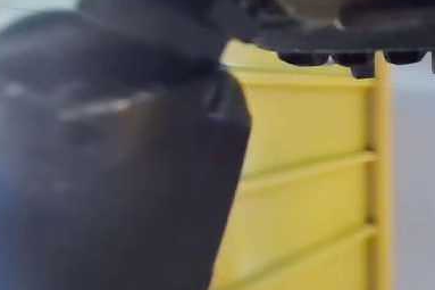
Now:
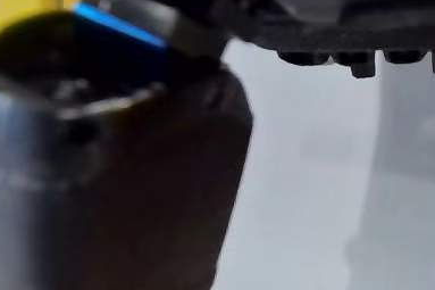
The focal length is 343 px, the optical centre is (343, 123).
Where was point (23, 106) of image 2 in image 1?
on the gripper
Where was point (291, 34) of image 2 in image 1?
on the gripper
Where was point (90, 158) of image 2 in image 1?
on the gripper
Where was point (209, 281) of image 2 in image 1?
on the gripper
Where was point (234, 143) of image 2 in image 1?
on the gripper
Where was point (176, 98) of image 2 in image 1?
on the gripper
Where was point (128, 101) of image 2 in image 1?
on the gripper
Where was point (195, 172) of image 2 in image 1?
on the gripper
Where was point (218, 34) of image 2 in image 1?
on the gripper
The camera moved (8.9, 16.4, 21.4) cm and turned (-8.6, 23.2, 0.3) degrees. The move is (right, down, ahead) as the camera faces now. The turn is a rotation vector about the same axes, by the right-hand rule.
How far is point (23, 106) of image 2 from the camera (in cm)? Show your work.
Same point in image 1: it moves with the camera, so can't triangulate
Depth by eye ~ 3.9 cm
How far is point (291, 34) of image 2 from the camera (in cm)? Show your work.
Same point in image 1: it moves with the camera, so can't triangulate
Depth by eye ~ 7.8 cm
